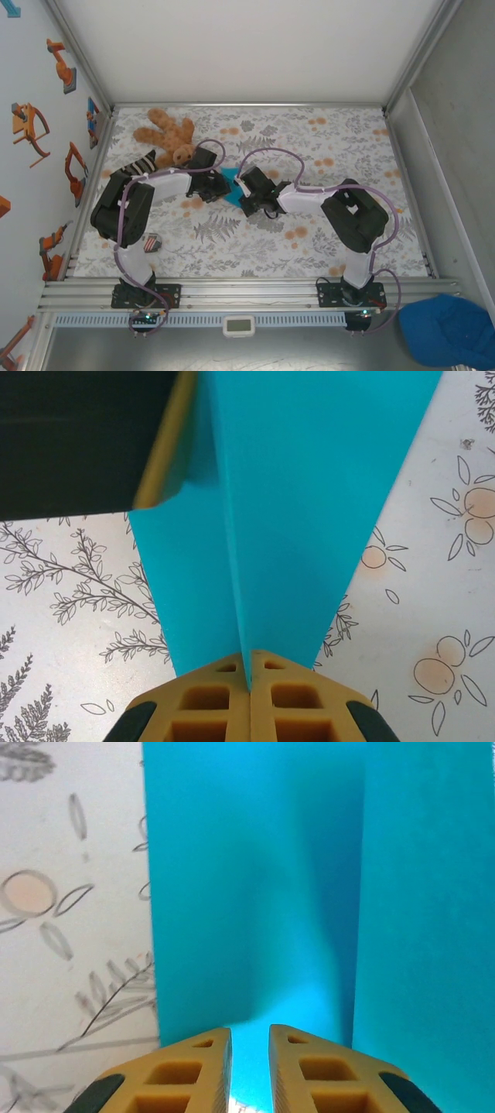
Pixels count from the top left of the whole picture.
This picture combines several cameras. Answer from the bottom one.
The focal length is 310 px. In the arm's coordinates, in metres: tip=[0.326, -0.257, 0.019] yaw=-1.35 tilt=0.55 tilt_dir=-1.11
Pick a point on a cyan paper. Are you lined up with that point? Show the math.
Cyan paper: at (255, 897)
Where the gripper would land: (242, 1032)
Gap right in the picture ≈ 0.004 m
Gap up in the picture ≈ 0.044 m
Picture right, in the arm's axes = (cos(yaw), sin(yaw)) = (cos(-1.35), sin(-1.35)) = (0.219, -0.976)
Picture up, in the arm's axes = (-sin(yaw), cos(yaw)) = (0.976, 0.219)
Move = gap right · picture right + gap up · picture up = 0.004 · (0.219, -0.976) + 0.044 · (0.976, 0.219) = (0.044, 0.006) m
Goal = tip + move = (0.326, -0.257) + (0.044, 0.006) = (0.370, -0.251) m
Distance to move = √(0.044² + 0.006²) = 0.044 m
Lined up (within 0.02 m)? 0.044 ≥ 0.02, so no
